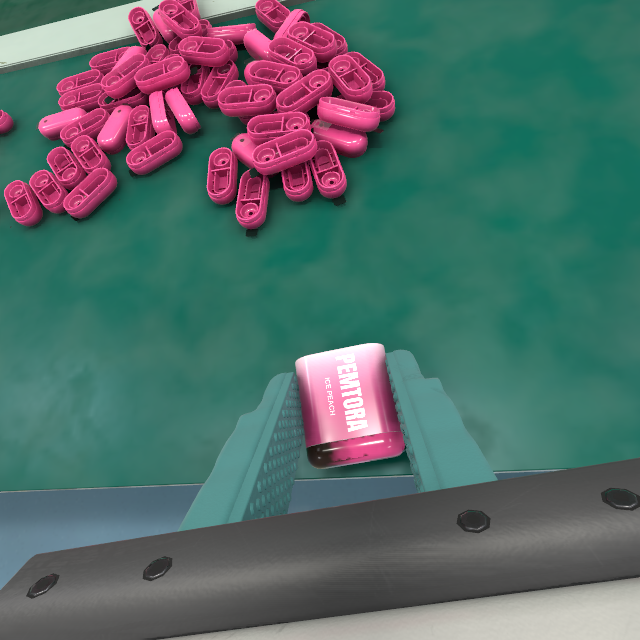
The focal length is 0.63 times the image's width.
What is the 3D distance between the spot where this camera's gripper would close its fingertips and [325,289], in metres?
0.070

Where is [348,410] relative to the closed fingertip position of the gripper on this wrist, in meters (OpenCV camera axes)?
(0.001, 0.007, -0.014)

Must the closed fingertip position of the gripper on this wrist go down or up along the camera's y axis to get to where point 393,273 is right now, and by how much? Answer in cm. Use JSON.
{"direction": "up", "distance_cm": 5.6}

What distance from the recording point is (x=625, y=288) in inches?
7.98

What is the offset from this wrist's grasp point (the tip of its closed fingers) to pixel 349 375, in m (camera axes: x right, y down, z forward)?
(0.001, -0.006, -0.009)

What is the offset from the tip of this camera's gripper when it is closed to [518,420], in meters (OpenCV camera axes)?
(0.080, 0.017, 0.007)

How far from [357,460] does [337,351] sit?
45 mm

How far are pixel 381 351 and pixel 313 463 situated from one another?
0.179 feet

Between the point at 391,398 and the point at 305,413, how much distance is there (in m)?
0.037

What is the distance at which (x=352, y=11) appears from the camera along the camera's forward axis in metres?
0.320

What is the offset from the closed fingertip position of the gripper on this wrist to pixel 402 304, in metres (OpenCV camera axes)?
(0.033, -0.038, 0.039)

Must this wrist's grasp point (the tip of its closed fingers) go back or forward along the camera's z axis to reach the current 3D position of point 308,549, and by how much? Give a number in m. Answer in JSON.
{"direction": "back", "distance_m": 0.120}

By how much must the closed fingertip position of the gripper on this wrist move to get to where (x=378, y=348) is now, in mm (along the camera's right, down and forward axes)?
(14, -17, -4)

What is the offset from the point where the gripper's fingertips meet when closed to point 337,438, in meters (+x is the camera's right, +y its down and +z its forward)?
(-0.004, 0.018, -0.017)

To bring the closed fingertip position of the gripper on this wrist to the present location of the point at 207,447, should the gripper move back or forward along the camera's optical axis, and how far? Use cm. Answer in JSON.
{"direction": "forward", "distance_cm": 3.0}

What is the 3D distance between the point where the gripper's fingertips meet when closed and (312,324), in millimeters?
55

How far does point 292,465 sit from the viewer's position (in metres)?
0.143

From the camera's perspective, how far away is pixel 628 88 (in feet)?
0.805

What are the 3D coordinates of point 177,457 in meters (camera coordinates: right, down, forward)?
(-0.074, 0.071, 0.215)

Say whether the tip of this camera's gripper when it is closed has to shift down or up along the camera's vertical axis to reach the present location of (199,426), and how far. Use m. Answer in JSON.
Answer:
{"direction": "down", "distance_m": 0.027}
